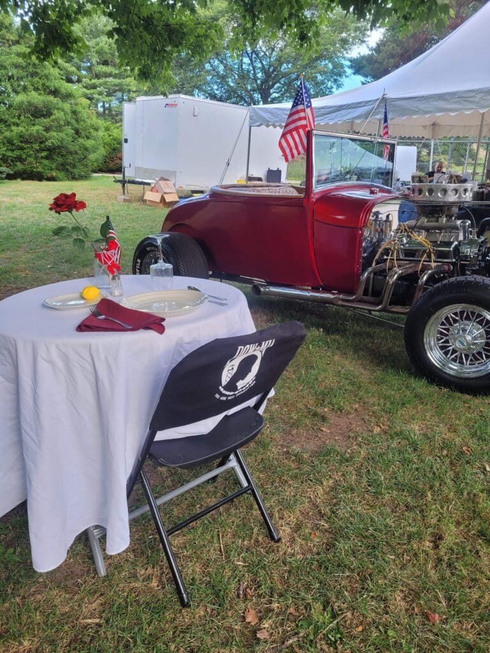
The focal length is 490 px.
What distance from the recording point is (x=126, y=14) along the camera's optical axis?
5418 millimetres

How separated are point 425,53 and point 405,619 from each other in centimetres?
917

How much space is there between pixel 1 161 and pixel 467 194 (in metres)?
20.3

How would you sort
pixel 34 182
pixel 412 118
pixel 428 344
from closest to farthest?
1. pixel 428 344
2. pixel 412 118
3. pixel 34 182

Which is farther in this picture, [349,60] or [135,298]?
[349,60]

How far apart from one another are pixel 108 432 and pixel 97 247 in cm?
102

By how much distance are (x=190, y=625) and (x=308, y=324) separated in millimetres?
3260

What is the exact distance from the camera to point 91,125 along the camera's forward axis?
21500 millimetres

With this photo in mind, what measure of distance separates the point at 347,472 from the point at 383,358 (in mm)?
1567

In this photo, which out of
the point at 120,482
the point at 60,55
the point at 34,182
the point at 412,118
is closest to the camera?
the point at 120,482

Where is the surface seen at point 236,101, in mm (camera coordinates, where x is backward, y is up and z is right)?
(-32219, 14854, -569)

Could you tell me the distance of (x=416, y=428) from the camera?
300 centimetres

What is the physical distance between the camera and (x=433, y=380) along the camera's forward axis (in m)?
3.43

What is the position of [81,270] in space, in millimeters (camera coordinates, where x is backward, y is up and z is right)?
(-6555, 750, -2199)

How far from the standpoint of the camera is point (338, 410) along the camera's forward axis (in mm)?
3229

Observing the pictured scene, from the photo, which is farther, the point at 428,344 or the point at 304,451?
the point at 428,344

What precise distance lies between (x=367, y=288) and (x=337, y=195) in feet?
2.63

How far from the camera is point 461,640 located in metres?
1.68

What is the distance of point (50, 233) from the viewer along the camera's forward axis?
29.5 feet

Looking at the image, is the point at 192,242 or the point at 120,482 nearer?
the point at 120,482

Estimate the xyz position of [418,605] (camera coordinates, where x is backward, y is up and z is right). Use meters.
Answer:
(-1.82, -1.04, 0.65)

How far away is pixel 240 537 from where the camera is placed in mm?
2143

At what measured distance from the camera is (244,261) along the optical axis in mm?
4609
